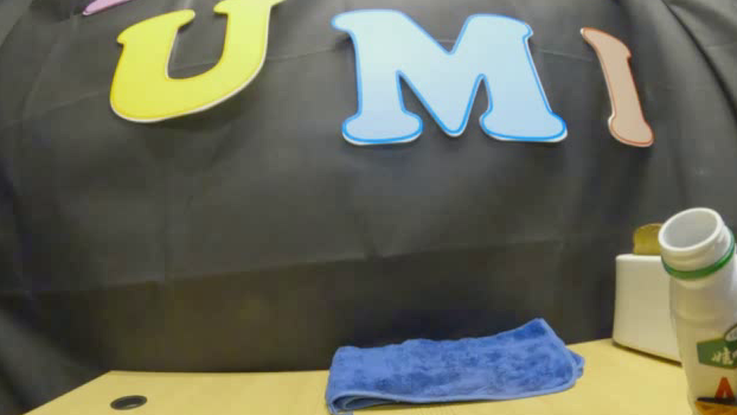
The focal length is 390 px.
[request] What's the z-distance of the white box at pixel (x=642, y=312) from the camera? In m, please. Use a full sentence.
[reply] The distance between the lens and the white box at pixel (x=642, y=312) is 0.436 m.
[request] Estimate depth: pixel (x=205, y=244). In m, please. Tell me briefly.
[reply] Pixel (x=205, y=244) is at a depth of 0.555 m.
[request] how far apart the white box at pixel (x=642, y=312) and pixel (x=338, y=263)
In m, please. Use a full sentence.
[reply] The distance of the white box at pixel (x=642, y=312) from pixel (x=338, y=263) is about 0.485 m.
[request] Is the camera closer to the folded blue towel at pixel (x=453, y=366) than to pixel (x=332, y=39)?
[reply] yes
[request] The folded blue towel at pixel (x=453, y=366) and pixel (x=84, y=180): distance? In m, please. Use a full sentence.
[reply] The segment joining the folded blue towel at pixel (x=453, y=366) and pixel (x=84, y=180) has a length of 0.710 m.
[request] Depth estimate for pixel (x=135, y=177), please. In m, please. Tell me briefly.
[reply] The scene depth at pixel (x=135, y=177) is 0.561 m.
